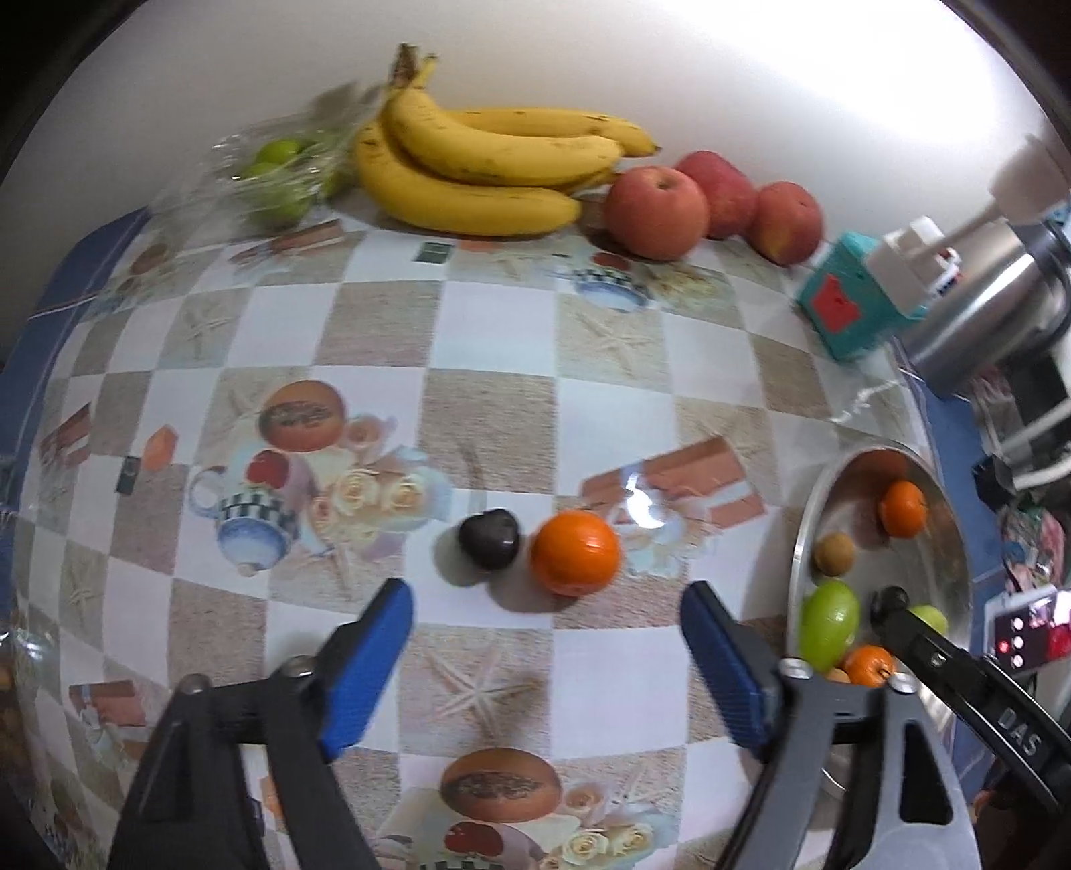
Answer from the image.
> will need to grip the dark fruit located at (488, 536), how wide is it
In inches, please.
Probably around 1.0 in.
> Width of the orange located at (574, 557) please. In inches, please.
About 1.4 in, judging by the image.
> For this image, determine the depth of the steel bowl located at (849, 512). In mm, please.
215 mm from the camera.
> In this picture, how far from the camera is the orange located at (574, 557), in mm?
153 mm.
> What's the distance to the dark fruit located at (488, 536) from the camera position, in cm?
Roughly 16.2 cm from the viewpoint.
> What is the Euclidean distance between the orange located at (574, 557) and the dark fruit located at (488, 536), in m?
The distance is about 0.035 m.
